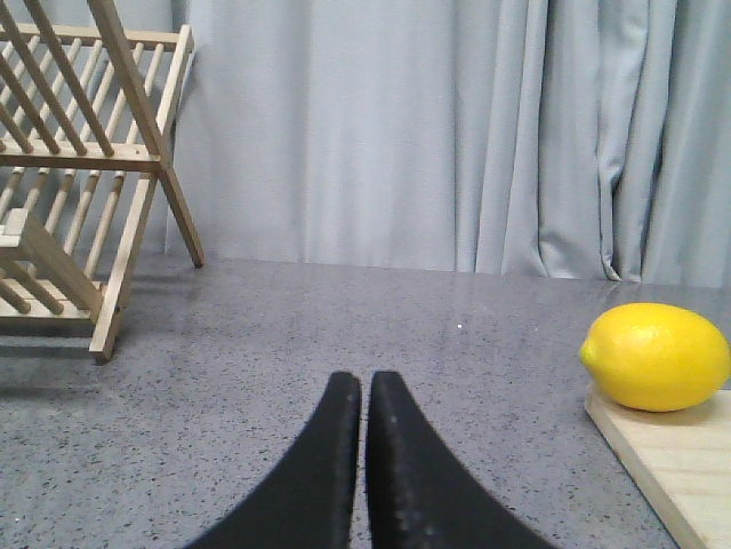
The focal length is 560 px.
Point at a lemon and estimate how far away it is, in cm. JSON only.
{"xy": [658, 357], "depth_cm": 32.0}
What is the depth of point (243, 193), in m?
0.712
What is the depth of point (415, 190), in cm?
70.5
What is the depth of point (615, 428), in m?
0.332
